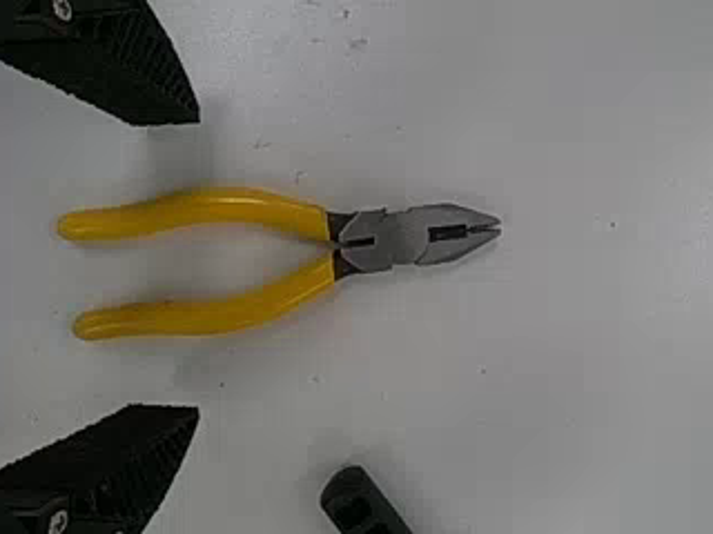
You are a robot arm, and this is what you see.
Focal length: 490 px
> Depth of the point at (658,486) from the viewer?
Maybe 7.6 inches.
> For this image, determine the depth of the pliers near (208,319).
6.9 inches.
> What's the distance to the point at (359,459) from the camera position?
About 7.5 inches from the camera.
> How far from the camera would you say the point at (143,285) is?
It's about 7.3 inches away.
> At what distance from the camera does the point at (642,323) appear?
Maybe 7.4 inches.
